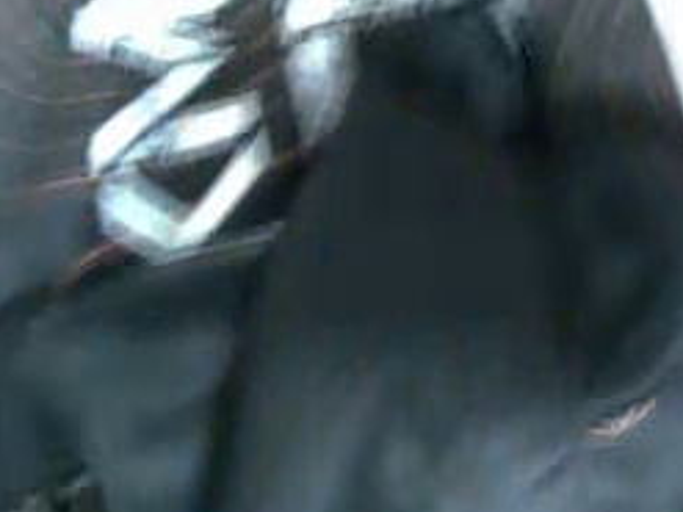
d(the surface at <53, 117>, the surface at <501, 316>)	10 centimeters
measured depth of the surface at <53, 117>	20 centimeters
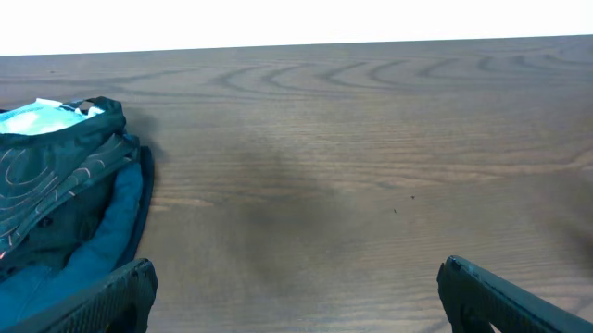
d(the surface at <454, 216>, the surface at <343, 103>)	26 centimeters
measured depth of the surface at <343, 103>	54 centimeters
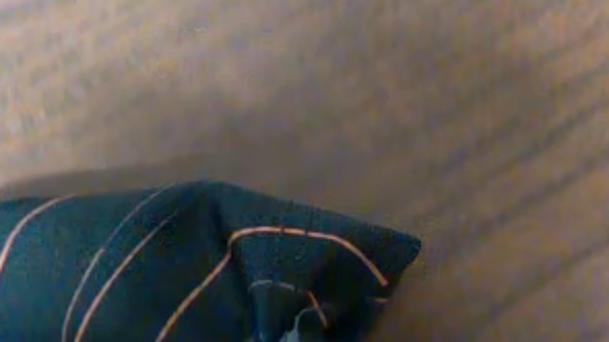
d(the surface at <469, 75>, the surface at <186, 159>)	5 centimeters
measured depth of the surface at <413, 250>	11 centimeters
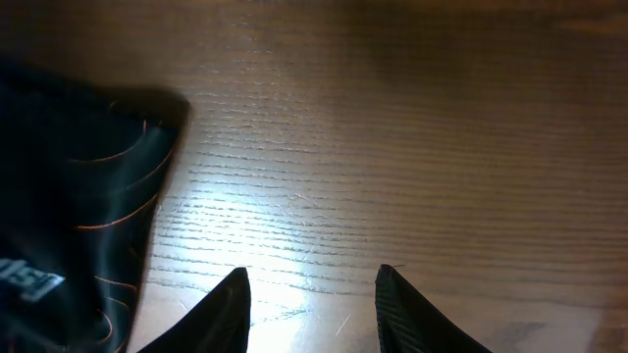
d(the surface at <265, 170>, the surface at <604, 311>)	24 centimeters
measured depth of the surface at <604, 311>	21 centimeters
